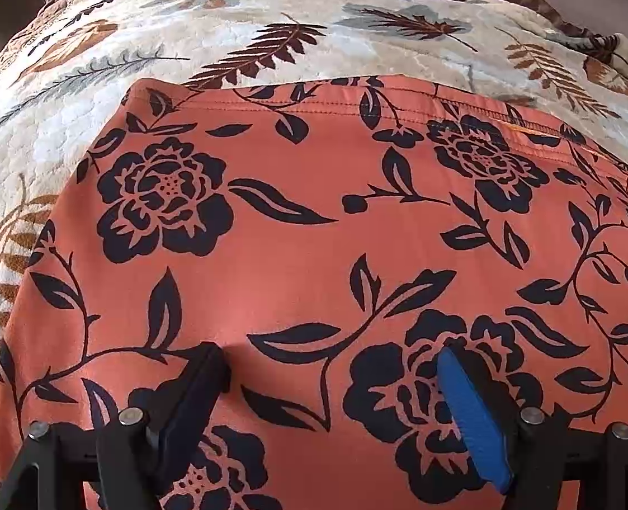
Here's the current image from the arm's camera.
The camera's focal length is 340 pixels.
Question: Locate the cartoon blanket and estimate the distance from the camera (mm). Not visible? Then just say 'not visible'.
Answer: not visible

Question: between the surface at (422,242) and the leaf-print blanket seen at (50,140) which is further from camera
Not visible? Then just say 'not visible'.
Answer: The leaf-print blanket seen at (50,140)

